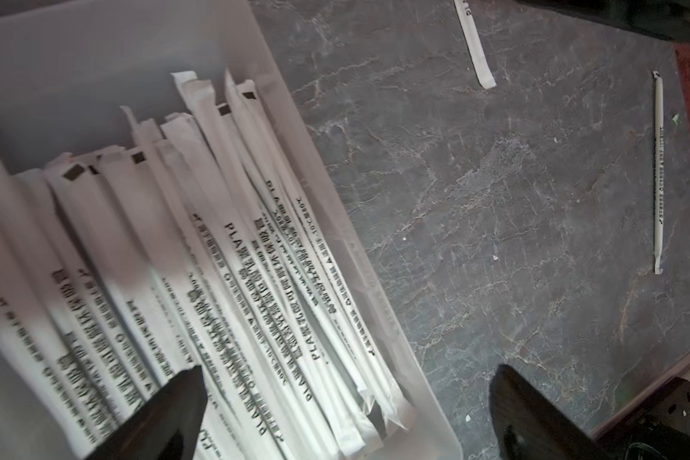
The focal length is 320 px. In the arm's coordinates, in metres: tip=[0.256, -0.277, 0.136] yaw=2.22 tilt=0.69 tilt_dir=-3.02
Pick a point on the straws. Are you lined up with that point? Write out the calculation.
Straws: pixel (237, 290)
Spot straight below the gripper: (273, 307)
Error right in the image: about -0.022 m
Error up in the image: about 0.012 m
Image right, in the arm's axes = (cos(yaw), sin(yaw)) = (cos(2.22), sin(2.22)) = (-0.605, 0.797)
Image up, in the arm's axes = (-sin(yaw), cos(yaw)) = (-0.797, -0.605)
Move = error right * image right + error up * image up = -0.022 * (-0.605, 0.797) + 0.012 * (-0.797, -0.605) = (0.004, -0.025) m
Goal = tip + move = (0.256, -0.277) + (0.004, -0.025) = (0.260, -0.302) m
Length of the move = sqrt(0.004^2 + (-0.025)^2) = 0.025 m
Lined up (within 0.02 m)? 0.025 >= 0.02, so no
